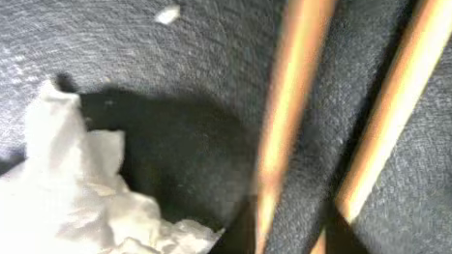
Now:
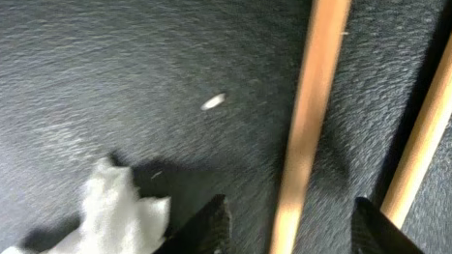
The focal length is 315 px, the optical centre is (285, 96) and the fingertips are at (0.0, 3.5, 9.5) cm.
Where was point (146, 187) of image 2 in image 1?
[97, 117]
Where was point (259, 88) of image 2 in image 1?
[222, 1]
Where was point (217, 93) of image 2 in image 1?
[171, 4]
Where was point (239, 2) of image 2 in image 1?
out of view
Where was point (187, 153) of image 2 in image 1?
[141, 78]
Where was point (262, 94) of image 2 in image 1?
[226, 9]
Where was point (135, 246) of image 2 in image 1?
[85, 181]
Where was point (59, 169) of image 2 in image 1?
[0, 92]
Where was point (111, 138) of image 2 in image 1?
[55, 58]
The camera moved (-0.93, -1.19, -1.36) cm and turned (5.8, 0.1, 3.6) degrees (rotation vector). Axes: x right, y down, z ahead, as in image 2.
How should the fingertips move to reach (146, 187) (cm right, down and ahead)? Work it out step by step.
In image 1: (97, 117)
Lens distortion: small
Without the rotation = (97, 117) rotated by (-5.8, -0.1, -3.6) degrees = (96, 161)
Shift in x = 96 - 146 = -50 px
Pixels from centre = 96 - 285 = -189 px
Depth = (focal length * move right - pixels from centre * move ahead) / shift = (315 * (-0.93) - (-189) * (-1.36)) / (-50) = (-292.95 - 257.04) / (-50) = -549.99 / (-50) = 11.0 cm
Right of the camera = (x - centre x) * depth / focal length = (146 - 285) * 11.0 / 315 = -4.9 cm
Down from the camera = (y - centre y) * depth / focal length = (187 - 96) * 11.0 / 315 = 3.2 cm
Offset = (right, down, depth) - fingertips = (-4.9, 3.2, 11.0) - (0.0, 3.5, 9.5) = (-4.9, -0.3, 1.5) cm
Between the fingers? maybe
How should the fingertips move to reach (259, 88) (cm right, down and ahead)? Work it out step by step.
In image 1: (222, 1)
Lens distortion: small
Without the rotation = (222, 1) rotated by (-5.8, -0.1, -3.6) degrees = (218, 39)
Shift in y = 39 - 88 = -49 px
Pixels from centre = 39 - 96 = -57 px
Depth = (focal length * move down - pixels from centre * move ahead) / shift = (315 * (-1.19) - (-57) * (-1.36)) / (-49) = (-374.85 - 77.52) / (-49) = -452.37 / (-49) = 9.2 cm
Right of the camera = (x - centre x) * depth / focal length = (259 - 285) * 9.2 / 315 = -0.8 cm
Down from the camera = (y - centre y) * depth / focal length = (88 - 96) * 9.2 / 315 = -0.2 cm
Offset = (right, down, depth) - fingertips = (-0.8, -0.2, 9.2) - (0.0, 3.5, 9.5) = (-0.8, -3.7, -0.3) cm
Between the fingers? no
